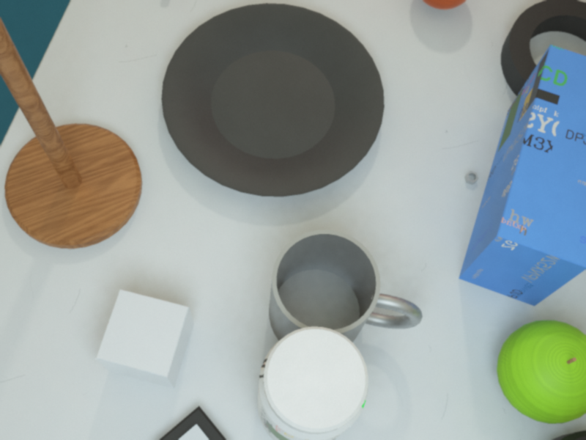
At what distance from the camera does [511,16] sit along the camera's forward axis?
0.681 m

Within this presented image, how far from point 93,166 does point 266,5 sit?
210mm

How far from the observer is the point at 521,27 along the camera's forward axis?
647mm

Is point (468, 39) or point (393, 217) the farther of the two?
point (468, 39)

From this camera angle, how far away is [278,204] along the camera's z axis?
0.598m

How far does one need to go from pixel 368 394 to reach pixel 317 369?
128 mm

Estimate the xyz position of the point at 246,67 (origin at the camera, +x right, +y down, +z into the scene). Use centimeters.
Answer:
(-4.1, -13.4, 64.0)

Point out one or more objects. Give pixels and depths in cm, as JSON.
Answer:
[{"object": "plate", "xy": [272, 100], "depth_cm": 62.9}, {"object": "jar", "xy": [311, 386], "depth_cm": 42.8}]

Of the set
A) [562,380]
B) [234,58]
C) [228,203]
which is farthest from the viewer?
[234,58]

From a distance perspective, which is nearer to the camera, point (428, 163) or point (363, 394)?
point (363, 394)

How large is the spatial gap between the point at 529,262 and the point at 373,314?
0.117 m

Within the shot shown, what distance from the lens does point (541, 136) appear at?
0.521 meters

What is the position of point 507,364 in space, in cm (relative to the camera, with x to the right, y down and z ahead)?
(15.1, 10.1, 51.2)

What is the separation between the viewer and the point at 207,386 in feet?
1.774

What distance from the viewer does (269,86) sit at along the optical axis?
0.634 m

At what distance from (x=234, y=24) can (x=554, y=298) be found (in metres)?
0.356

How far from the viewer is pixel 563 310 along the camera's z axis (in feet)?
1.895

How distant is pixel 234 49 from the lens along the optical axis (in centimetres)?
64.2
